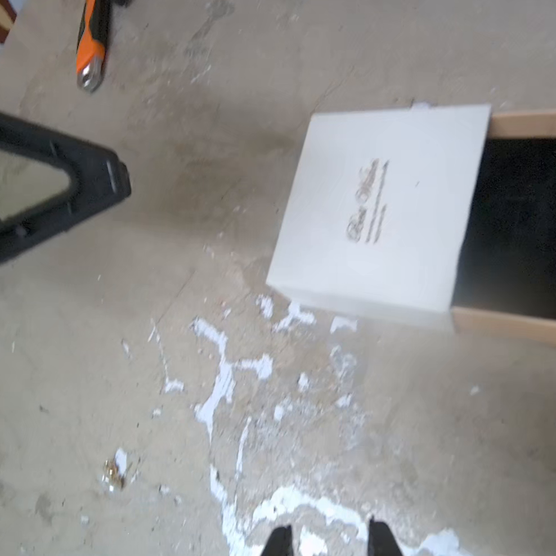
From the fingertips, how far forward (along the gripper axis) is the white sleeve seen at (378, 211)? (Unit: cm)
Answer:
Depth-wise, along the approach, the white sleeve seen at (378, 211) lies in front of the fingers by 11.9 cm.
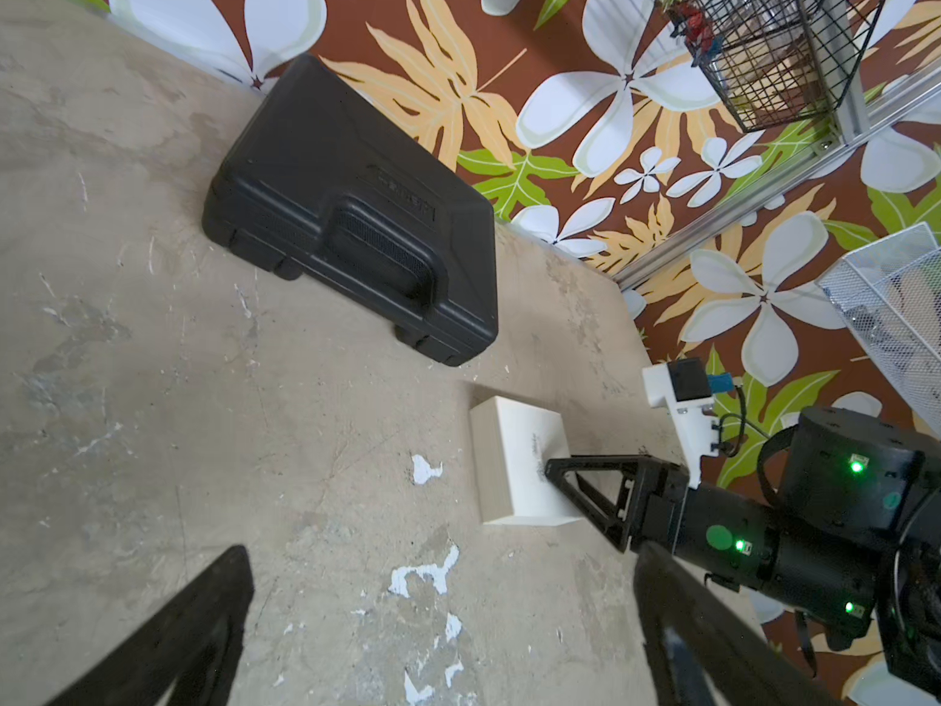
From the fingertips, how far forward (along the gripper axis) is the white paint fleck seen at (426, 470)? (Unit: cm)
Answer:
Depth-wise, along the approach, the white paint fleck seen at (426, 470) lies in front of the fingers by 17.5 cm.
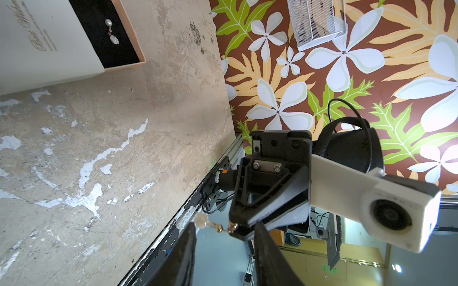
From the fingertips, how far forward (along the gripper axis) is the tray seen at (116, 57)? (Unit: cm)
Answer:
Depth-wise, along the approach, the tray seen at (116, 57) lies in front of the fingers by 19.8 cm.
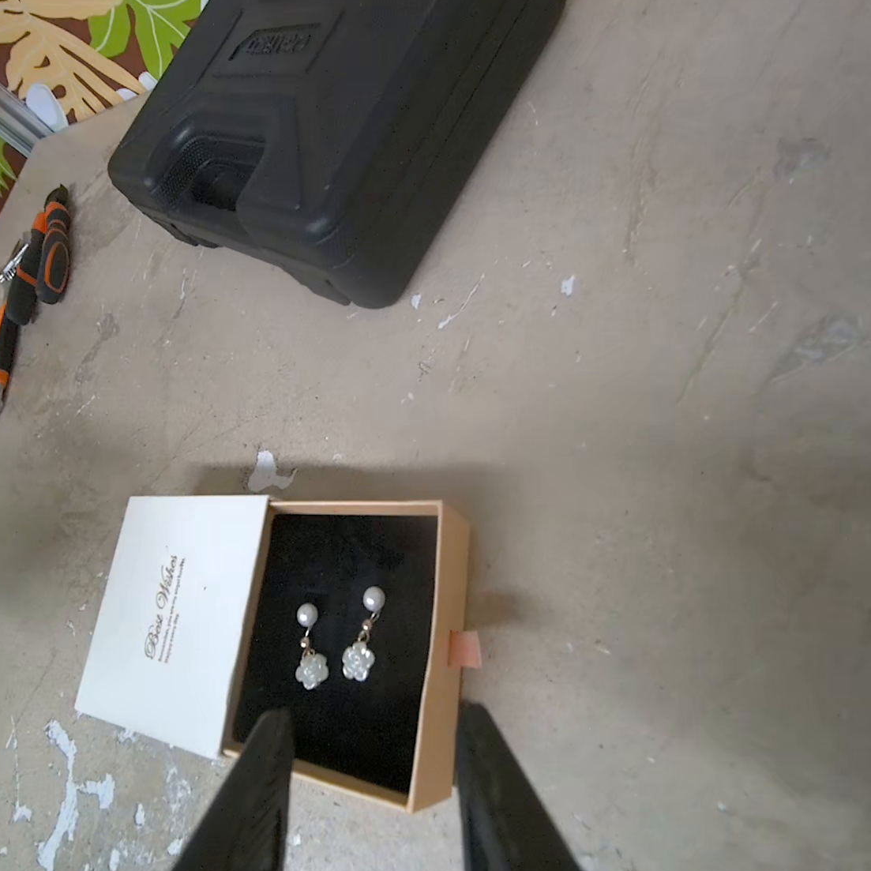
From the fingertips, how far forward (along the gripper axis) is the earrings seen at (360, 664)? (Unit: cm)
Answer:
Depth-wise, along the approach, the earrings seen at (360, 664) lies in front of the fingers by 7.0 cm.
